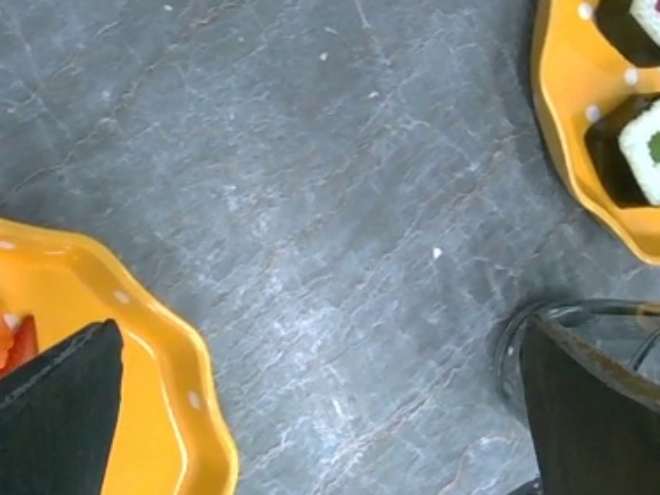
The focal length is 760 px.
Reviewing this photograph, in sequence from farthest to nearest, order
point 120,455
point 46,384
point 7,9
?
point 120,455 → point 7,9 → point 46,384

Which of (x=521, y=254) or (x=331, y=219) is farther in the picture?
(x=521, y=254)

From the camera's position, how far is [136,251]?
0.28m

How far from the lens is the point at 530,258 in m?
0.35

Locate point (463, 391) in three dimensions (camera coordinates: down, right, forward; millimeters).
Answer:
(65, 61, 344)

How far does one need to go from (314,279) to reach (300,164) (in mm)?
47

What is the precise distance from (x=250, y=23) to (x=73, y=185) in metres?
0.09

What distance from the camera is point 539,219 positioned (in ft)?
1.15

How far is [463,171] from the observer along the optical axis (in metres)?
0.33

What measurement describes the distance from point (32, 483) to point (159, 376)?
0.18 meters

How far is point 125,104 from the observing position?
0.28m

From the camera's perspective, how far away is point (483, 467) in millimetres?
353

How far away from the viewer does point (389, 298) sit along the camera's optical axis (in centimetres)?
32.5

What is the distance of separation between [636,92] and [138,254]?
23.6 cm

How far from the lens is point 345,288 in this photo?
0.32 m

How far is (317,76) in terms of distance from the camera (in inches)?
11.89

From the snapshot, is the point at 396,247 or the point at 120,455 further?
the point at 396,247

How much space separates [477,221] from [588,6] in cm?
10.8

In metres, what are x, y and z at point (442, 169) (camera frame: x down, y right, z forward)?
(-0.034, 0.049, 0.328)

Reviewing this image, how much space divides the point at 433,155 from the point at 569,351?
21.1 cm

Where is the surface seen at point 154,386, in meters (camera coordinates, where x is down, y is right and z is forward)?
(0.051, -0.065, 0.281)

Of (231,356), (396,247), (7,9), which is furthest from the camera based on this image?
(396,247)

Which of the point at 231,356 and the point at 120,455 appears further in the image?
the point at 231,356
